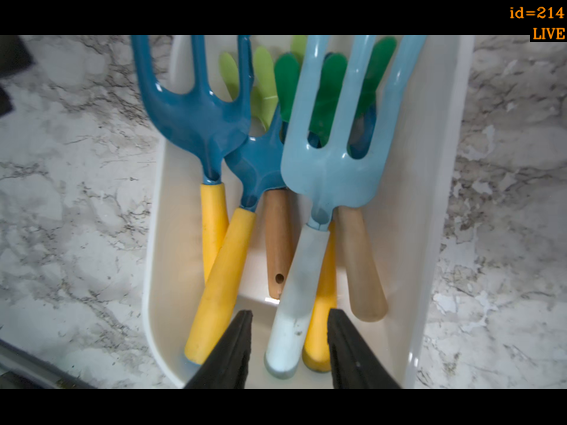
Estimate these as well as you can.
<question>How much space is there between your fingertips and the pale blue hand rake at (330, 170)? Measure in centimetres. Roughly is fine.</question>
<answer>About 8 cm straight-line.</answer>
